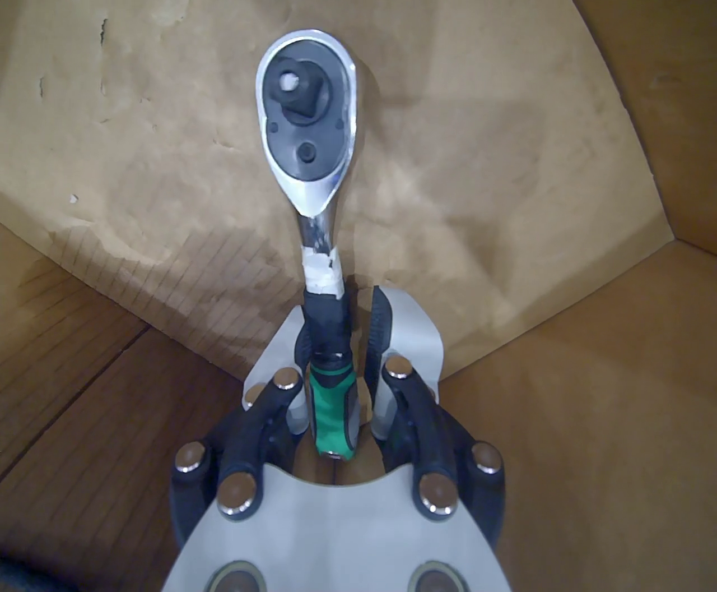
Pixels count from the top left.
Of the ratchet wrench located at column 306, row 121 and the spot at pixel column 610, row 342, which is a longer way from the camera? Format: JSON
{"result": "spot at pixel column 610, row 342"}

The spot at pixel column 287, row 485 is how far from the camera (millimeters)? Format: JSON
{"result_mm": 59}

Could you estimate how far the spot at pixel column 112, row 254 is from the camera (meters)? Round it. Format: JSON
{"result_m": 0.13}

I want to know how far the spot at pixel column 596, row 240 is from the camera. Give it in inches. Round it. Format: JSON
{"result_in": 4}

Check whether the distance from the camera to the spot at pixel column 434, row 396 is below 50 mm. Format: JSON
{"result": false}

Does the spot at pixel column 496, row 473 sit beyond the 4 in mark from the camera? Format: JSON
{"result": false}

